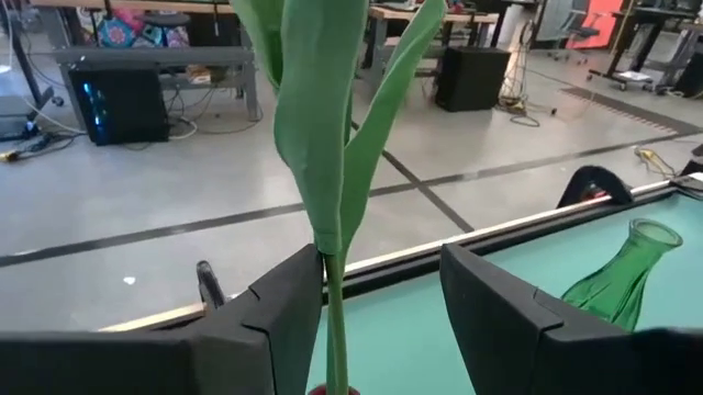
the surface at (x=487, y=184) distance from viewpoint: 2.37 m
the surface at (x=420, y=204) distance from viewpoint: 2.10 m
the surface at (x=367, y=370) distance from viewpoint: 0.30 m
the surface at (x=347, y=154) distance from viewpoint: 0.12 m
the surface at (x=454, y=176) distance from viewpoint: 2.43 m
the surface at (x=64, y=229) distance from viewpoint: 1.64 m
